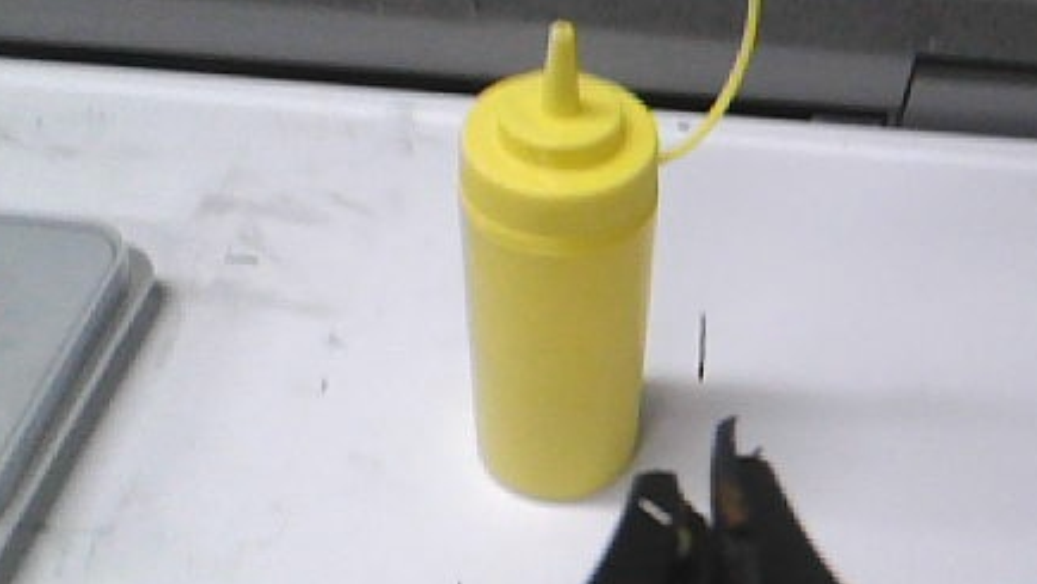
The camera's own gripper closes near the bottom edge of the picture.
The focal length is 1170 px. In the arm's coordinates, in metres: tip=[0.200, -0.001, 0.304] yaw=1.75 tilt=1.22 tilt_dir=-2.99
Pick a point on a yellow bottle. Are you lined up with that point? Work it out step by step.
Yellow bottle: pixel (561, 146)
Going straight down, the gripper lands: below the picture
Gap right in the picture: about -0.033 m
Gap up in the picture: about 0.202 m
Picture right, in the arm's axes = (cos(yaw), sin(yaw)) = (cos(1.75), sin(1.75)) = (-0.178, 0.984)
Picture up, in the arm's axes = (-sin(yaw), cos(yaw)) = (-0.984, -0.178)
Move = gap right * picture right + gap up * picture up = -0.033 * (-0.178, 0.984) + 0.202 * (-0.984, -0.178) = (-0.193, -0.068) m
Target = tip + move = (0.200, -0.001) + (-0.193, -0.068) = (0.007, -0.069) m
Length of the move = sqrt((-0.193)^2 + (-0.068)^2) = 0.205 m
Lined up (within 0.02 m)? 0.205 >= 0.02, so no
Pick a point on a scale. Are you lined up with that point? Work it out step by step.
Scale: pixel (41, 306)
Going straight down, the gripper lands: below the picture
Gap right in the picture: about -0.240 m
Gap up in the picture: about 0.258 m
Picture right, in the arm's axes = (cos(yaw), sin(yaw)) = (cos(1.75), sin(1.75)) = (-0.178, 0.984)
Picture up, in the arm's axes = (-sin(yaw), cos(yaw)) = (-0.984, -0.178)
Move = gap right * picture right + gap up * picture up = -0.240 * (-0.178, 0.984) + 0.258 * (-0.984, -0.178) = (-0.211, -0.282) m
Target = tip + move = (0.200, -0.001) + (-0.211, -0.282) = (-0.011, -0.283) m
Length of the move = sqrt((-0.211)^2 + (-0.282)^2) = 0.352 m
Lined up (within 0.02 m)? 0.352 >= 0.02, so no
